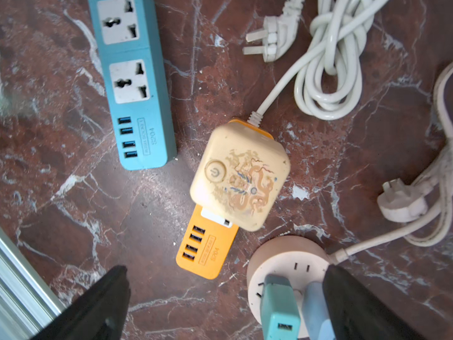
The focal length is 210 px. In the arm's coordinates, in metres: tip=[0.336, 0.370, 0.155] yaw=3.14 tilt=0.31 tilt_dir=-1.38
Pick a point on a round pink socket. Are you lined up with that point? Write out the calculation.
Round pink socket: at (287, 258)
Where the gripper would land: (232, 220)
Offset right in the image ≈ 0.055 m
Offset up in the image ≈ -0.069 m
Image right, in the arm's axes = (cos(yaw), sin(yaw)) = (cos(3.14), sin(3.14)) = (-1.000, 0.002)
Image up, in the arm's axes = (-sin(yaw), cos(yaw)) = (-0.002, -1.000)
Move = offset right · image right + offset up · image up = 0.055 · (-1.000, 0.002) + (-0.069) · (-0.002, -1.000) = (-0.055, 0.069) m
Target = tip + move = (0.336, 0.370) + (-0.055, 0.069) = (0.281, 0.439) m
Distance to move = √((-0.055)² + 0.069²) = 0.088 m
Lined up (within 0.02 m)? 0.088 ≥ 0.02, so no
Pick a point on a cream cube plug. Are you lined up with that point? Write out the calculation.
Cream cube plug: at (239, 176)
Where the gripper would land: (232, 220)
Offset right in the image ≈ 0.004 m
Offset up in the image ≈ 0.029 m
Image right, in the arm's axes = (cos(yaw), sin(yaw)) = (cos(3.14), sin(3.14)) = (-1.000, 0.002)
Image up, in the arm's axes = (-sin(yaw), cos(yaw)) = (-0.002, -1.000)
Move = offset right · image right + offset up · image up = 0.004 · (-1.000, 0.002) + 0.029 · (-0.002, -1.000) = (-0.004, -0.029) m
Target = tip + move = (0.336, 0.370) + (-0.004, -0.029) = (0.332, 0.341) m
Distance to move = √((-0.004)² + (-0.029)²) = 0.029 m
Lined up (within 0.02 m)? 0.029 ≥ 0.02, so no
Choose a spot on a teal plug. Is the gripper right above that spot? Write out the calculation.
Teal plug: at (279, 309)
Where the gripper would land: (232, 220)
Offset right in the image ≈ 0.040 m
Offset up in the image ≈ -0.088 m
Image right, in the arm's axes = (cos(yaw), sin(yaw)) = (cos(3.14), sin(3.14)) = (-1.000, 0.002)
Image up, in the arm's axes = (-sin(yaw), cos(yaw)) = (-0.002, -1.000)
Move = offset right · image right + offset up · image up = 0.040 · (-1.000, 0.002) + (-0.088) · (-0.002, -1.000) = (-0.040, 0.088) m
Target = tip + move = (0.336, 0.370) + (-0.040, 0.088) = (0.296, 0.458) m
Distance to move = √((-0.040)² + 0.088²) = 0.097 m
Lined up (within 0.02 m)? 0.097 ≥ 0.02, so no
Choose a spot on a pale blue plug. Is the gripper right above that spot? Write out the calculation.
Pale blue plug: at (315, 309)
Where the gripper would land: (232, 220)
Offset right in the image ≈ 0.077 m
Offset up in the image ≈ -0.101 m
Image right, in the arm's axes = (cos(yaw), sin(yaw)) = (cos(3.14), sin(3.14)) = (-1.000, 0.002)
Image up, in the arm's axes = (-sin(yaw), cos(yaw)) = (-0.002, -1.000)
Move = offset right · image right + offset up · image up = 0.077 · (-1.000, 0.002) + (-0.101) · (-0.002, -1.000) = (-0.077, 0.101) m
Target = tip + move = (0.336, 0.370) + (-0.077, 0.101) = (0.259, 0.471) m
Distance to move = √((-0.077)² + 0.101²) = 0.127 m
Lined up (within 0.02 m)? 0.127 ≥ 0.02, so no
